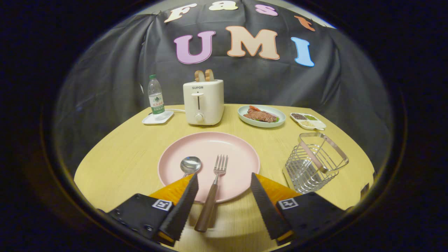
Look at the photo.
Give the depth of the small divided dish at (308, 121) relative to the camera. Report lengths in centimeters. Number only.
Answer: 44
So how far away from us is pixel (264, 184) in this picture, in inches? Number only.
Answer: 4
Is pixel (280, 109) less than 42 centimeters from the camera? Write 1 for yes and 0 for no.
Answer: 0
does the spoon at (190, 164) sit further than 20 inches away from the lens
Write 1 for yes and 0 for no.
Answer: 0
